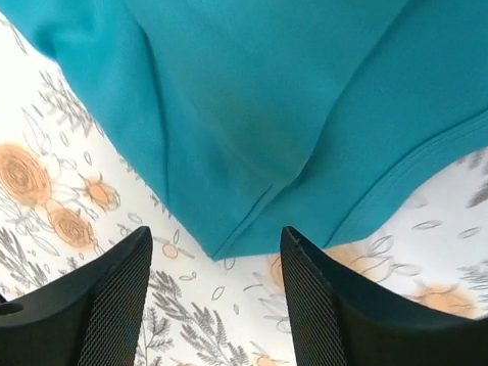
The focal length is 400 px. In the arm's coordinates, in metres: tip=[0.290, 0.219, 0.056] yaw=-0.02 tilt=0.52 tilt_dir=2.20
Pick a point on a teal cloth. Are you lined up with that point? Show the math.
Teal cloth: pixel (283, 79)
Where the gripper would land: (240, 195)
Error right in the image ≈ 0.017 m
Error up in the image ≈ 0.052 m
Image right, in the arm's axes = (cos(yaw), sin(yaw)) = (cos(-0.02), sin(-0.02)) = (1.000, -0.020)
Image up, in the arm's axes = (-sin(yaw), cos(yaw)) = (0.020, 1.000)
Move = error right × image right + error up × image up = 0.017 × (1.000, -0.020) + 0.052 × (0.020, 1.000) = (0.018, 0.052) m
Goal = tip + move = (0.290, 0.219) + (0.018, 0.052) = (0.308, 0.271) m
Length of the move = √(0.018² + 0.052²) = 0.055 m
Lined up (within 0.02 m)? 0.055 ≥ 0.02, so no
